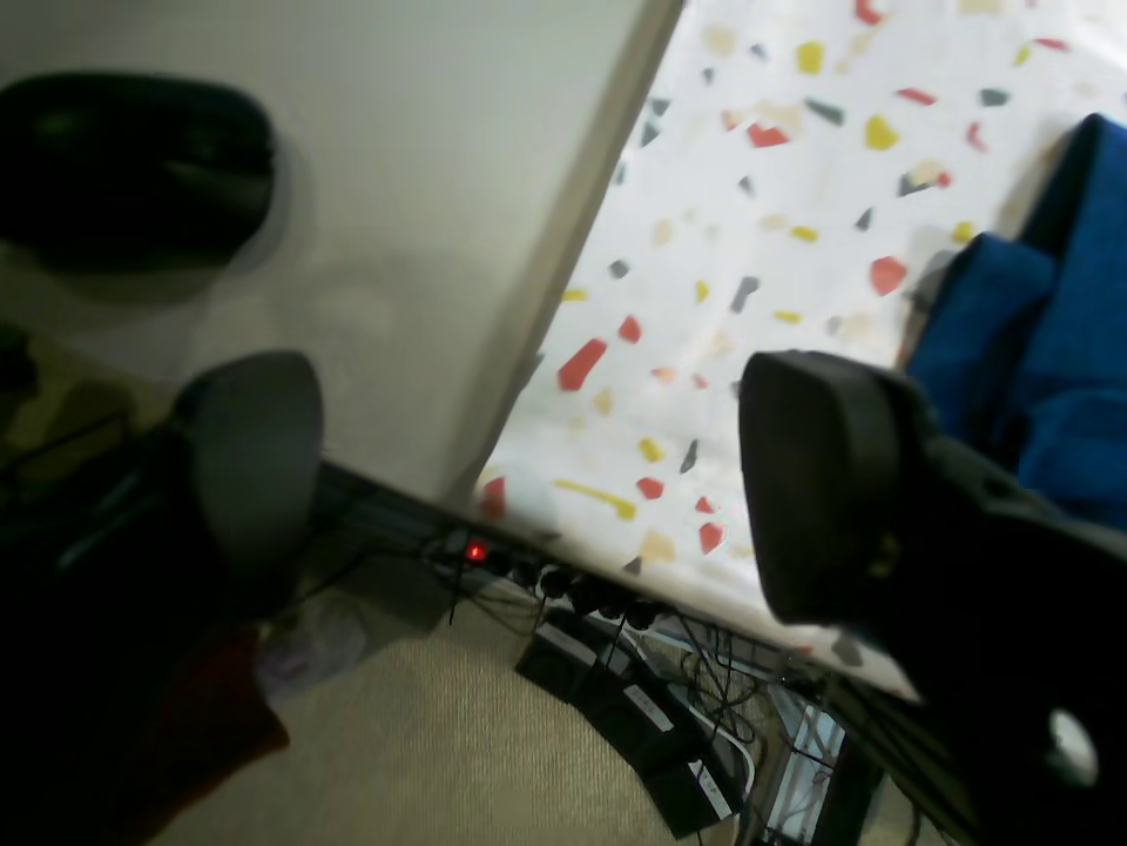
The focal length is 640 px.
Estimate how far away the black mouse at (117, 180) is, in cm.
22.1
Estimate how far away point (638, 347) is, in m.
0.220
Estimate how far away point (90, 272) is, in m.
0.239
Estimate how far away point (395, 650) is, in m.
1.011
